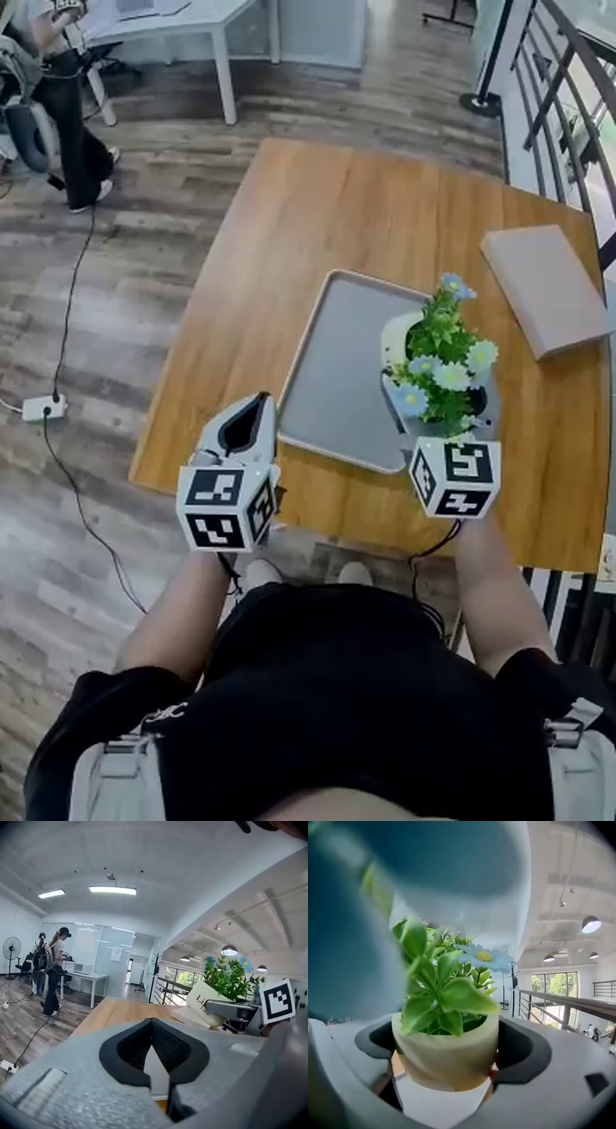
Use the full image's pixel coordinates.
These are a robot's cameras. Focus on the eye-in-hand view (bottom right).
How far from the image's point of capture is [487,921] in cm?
308.3

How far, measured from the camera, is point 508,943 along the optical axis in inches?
108.18

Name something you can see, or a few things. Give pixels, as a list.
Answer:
- pot [445,1052]

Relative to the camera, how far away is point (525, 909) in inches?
48.28

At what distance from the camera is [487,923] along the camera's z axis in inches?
121.18

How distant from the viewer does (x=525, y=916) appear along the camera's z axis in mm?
1321

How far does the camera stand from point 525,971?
5.140 meters

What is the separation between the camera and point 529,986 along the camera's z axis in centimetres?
513.7

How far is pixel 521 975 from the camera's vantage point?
5343mm
